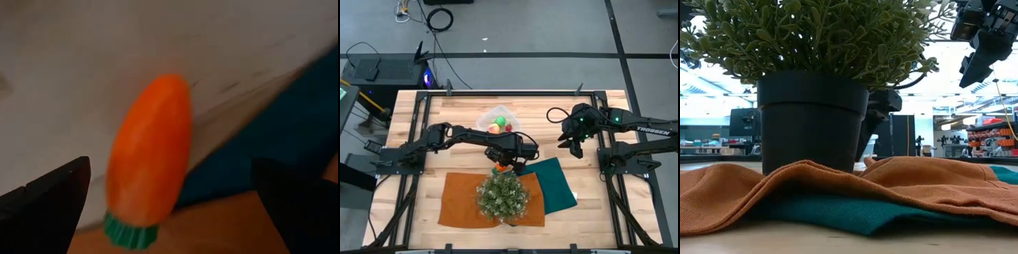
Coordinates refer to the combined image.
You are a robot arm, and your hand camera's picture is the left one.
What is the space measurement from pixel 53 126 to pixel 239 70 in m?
0.10

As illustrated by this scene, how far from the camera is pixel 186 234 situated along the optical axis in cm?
15.5

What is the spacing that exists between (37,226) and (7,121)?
8.4 cm

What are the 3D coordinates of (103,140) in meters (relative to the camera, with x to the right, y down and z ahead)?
(-0.038, 0.008, 0.128)

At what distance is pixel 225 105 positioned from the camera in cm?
12.0

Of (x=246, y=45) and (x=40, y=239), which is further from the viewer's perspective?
(x=246, y=45)

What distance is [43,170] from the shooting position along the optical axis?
137mm

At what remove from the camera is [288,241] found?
0.09m

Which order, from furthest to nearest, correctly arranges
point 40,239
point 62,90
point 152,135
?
point 62,90, point 152,135, point 40,239

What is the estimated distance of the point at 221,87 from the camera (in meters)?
0.12

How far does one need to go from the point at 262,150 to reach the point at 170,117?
0.06 metres

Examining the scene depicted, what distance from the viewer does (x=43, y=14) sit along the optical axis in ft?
0.32

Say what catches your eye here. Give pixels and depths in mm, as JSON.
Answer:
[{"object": "orange carrot", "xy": [148, 151], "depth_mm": 93}]

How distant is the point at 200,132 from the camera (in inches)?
5.00

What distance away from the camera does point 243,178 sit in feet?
0.46

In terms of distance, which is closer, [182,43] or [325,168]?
[182,43]

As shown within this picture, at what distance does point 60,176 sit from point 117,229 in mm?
50

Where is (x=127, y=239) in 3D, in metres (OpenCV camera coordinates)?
(-0.021, 0.057, 0.114)
